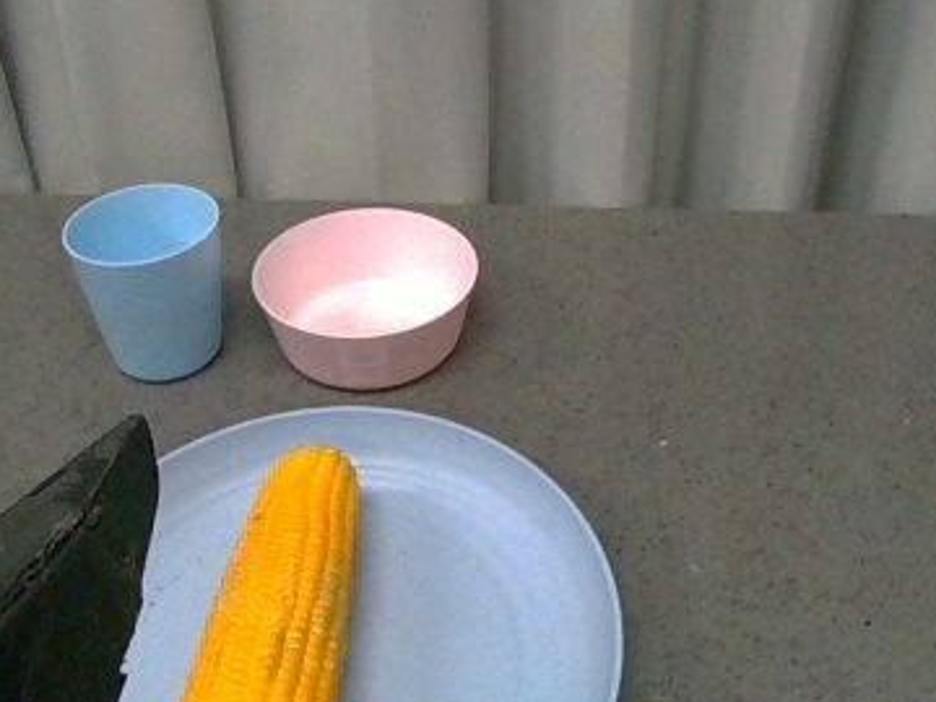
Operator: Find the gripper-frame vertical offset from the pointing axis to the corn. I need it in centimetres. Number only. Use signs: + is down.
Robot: 23.1
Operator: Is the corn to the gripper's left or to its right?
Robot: left
